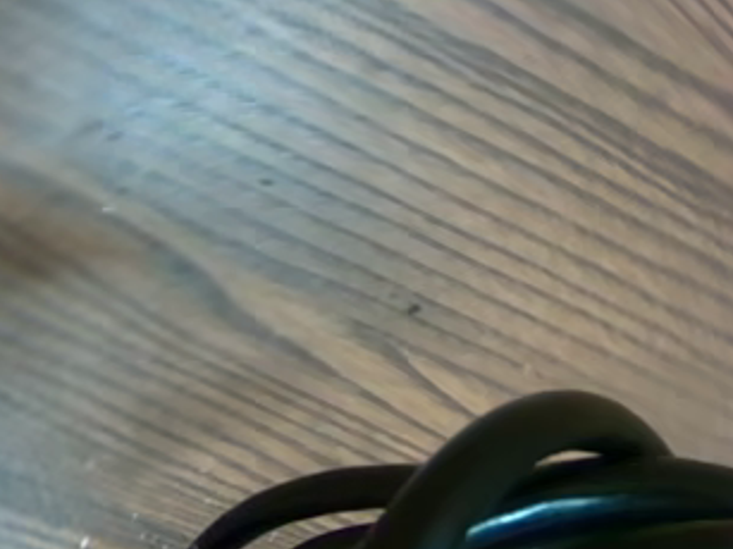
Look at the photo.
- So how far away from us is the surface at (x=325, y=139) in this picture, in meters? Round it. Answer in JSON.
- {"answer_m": 0.20}
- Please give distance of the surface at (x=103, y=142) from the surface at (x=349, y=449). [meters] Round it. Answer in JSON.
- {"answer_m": 0.11}
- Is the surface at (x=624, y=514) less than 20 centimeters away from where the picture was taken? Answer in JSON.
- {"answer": true}
